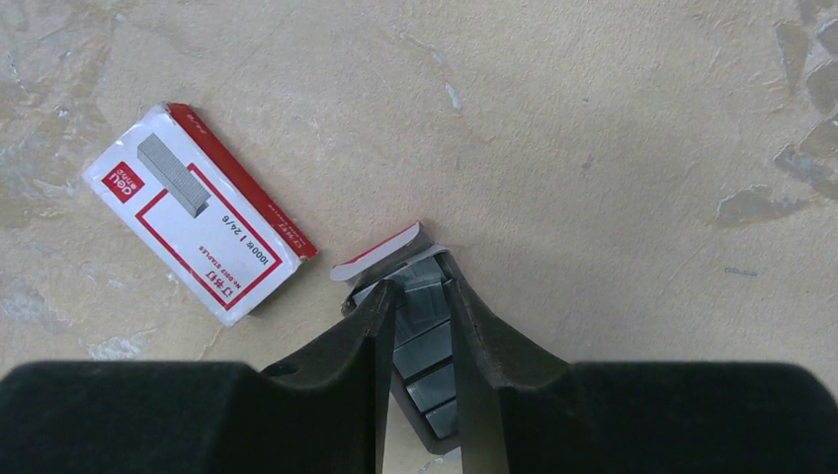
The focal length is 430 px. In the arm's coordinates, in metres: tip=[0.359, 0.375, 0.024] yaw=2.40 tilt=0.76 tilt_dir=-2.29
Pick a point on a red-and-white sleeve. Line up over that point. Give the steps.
Red-and-white sleeve: pixel (198, 227)
Spot straight below the gripper: (422, 287)
Offset right in the image: about -0.073 m
Offset up in the image: about 0.022 m
Image right, in the arm's axes = (cos(yaw), sin(yaw)) = (cos(2.40), sin(2.40)) = (-0.737, 0.675)
Image up, in the arm's axes = (-sin(yaw), cos(yaw)) = (-0.675, -0.737)
Move = offset right * image right + offset up * image up = -0.073 * (-0.737, 0.675) + 0.022 * (-0.675, -0.737) = (0.039, -0.065) m
Goal = tip + move = (0.359, 0.375) + (0.039, -0.065) = (0.398, 0.310) m
Length of the move = sqrt(0.039^2 + (-0.065)^2) = 0.076 m
Lined up already (within 0.02 m)? 0.076 >= 0.02, so no
